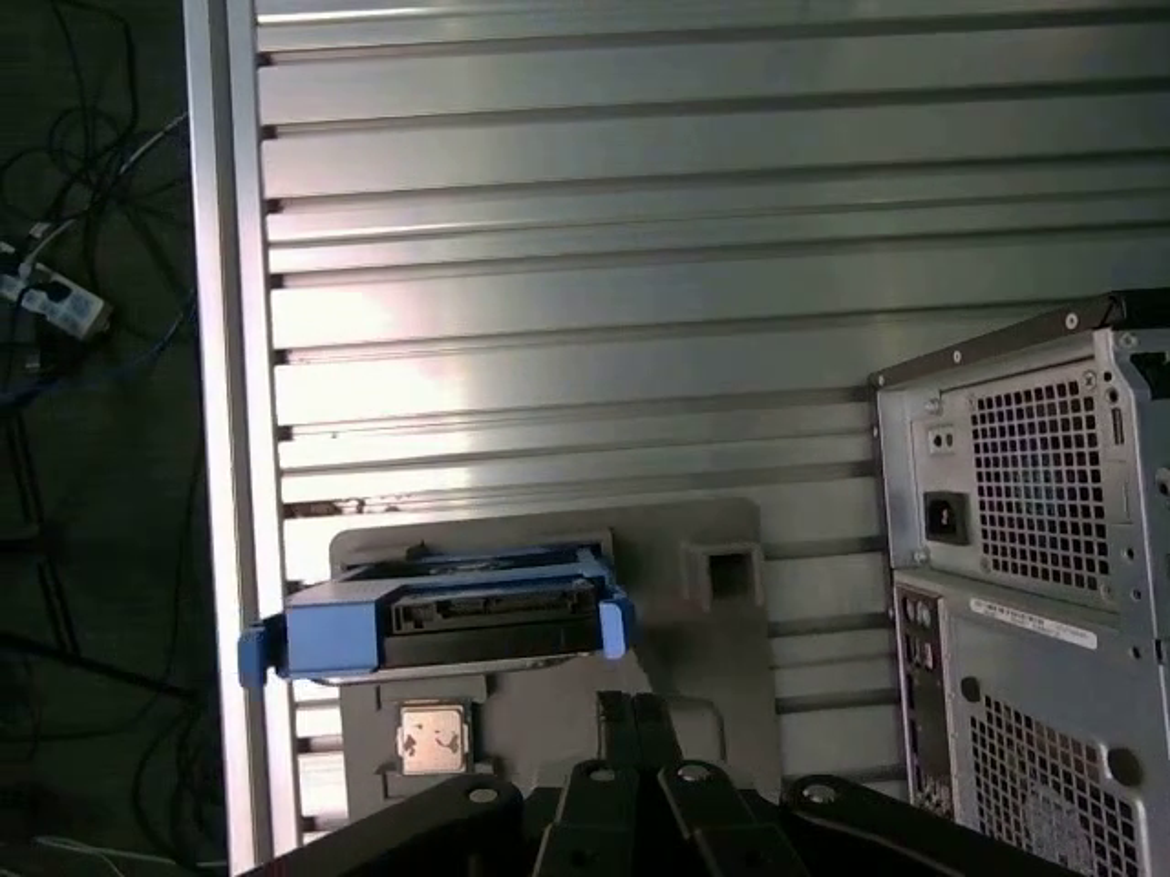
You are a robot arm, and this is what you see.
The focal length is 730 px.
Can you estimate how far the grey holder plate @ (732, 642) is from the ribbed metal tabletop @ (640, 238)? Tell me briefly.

That's roughly 22 cm.

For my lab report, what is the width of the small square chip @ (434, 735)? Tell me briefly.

3 cm or so.

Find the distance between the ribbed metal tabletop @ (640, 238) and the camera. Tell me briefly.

The camera is 38 cm from the ribbed metal tabletop @ (640, 238).

